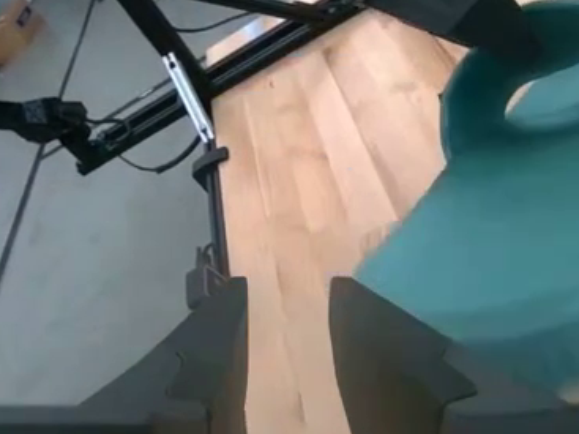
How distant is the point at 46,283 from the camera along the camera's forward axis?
2.42 meters

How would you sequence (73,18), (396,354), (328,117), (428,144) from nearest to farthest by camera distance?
(396,354), (428,144), (328,117), (73,18)

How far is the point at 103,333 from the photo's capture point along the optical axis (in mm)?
1996

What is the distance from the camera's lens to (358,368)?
0.09 meters

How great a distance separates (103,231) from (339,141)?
81.96 inches

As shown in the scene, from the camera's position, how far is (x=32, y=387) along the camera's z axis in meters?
2.00

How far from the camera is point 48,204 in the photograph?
2.94 metres

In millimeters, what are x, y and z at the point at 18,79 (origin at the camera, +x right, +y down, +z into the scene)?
(-2706, -1368, 4850)

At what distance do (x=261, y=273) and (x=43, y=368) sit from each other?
185.8cm

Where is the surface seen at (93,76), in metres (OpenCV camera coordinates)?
(-1.540, -1.104, 3.883)

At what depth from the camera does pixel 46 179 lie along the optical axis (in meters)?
3.17

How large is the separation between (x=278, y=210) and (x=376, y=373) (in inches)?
21.11

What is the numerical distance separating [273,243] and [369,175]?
0.13 metres

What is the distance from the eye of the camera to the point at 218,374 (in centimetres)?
6.5

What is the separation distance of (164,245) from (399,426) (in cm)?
215.6

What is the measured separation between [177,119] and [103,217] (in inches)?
72.66

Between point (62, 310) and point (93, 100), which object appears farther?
point (93, 100)

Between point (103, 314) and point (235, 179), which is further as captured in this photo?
point (103, 314)

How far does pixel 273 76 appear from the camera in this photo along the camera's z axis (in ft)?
2.66

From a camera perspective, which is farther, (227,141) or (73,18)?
(73,18)

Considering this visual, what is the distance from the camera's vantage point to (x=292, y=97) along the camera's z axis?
0.75m

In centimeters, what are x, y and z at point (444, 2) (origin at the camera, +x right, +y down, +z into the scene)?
(6.7, -9.3, 22.6)

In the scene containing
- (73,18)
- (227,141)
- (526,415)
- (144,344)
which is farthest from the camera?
(73,18)
